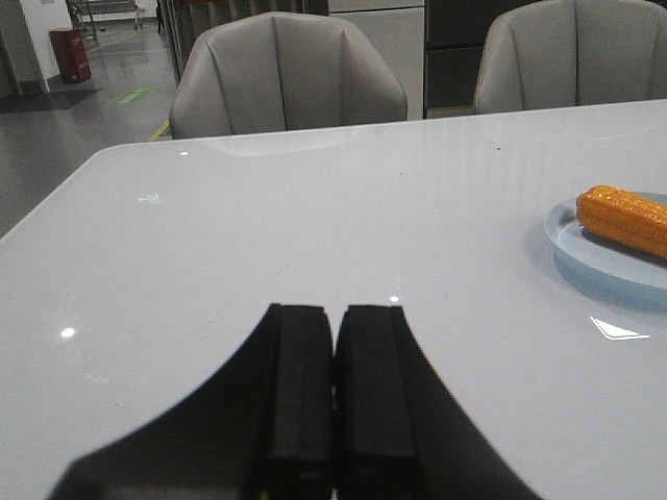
**Question:** What is the Euclidean distance between point (464,423) and point (366,213) in centimetres? No need to be exact.
**Answer:** 50 cm

**Question:** Camera-wise, point (241,178) or point (496,379), which is closer?
**Answer:** Point (496,379)

**Question:** Need the camera-distance difference: point (369,184) minus the plate @ (568,238). (in centimetres) No need to be exact.
**Answer:** 16 cm

